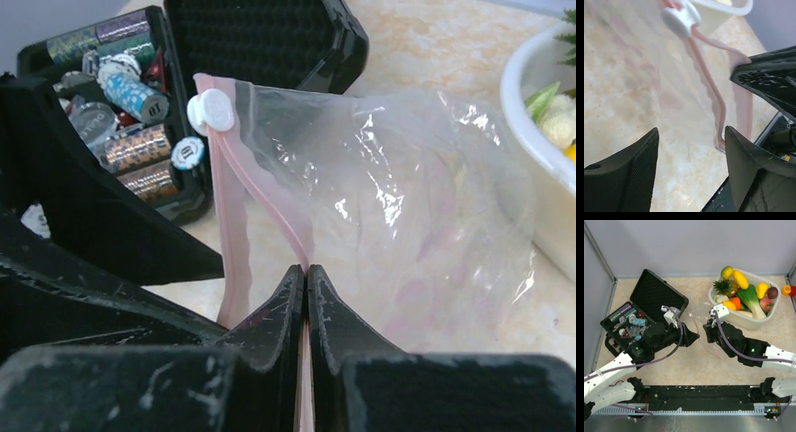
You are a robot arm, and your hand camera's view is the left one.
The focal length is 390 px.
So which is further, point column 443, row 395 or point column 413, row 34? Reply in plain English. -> Point column 413, row 34, by depth.
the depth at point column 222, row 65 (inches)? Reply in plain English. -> Somewhere near 17.9 inches.
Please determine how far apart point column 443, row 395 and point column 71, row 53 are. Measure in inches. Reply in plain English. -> ~24.7 inches
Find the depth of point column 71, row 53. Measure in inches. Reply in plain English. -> Close to 21.1 inches.
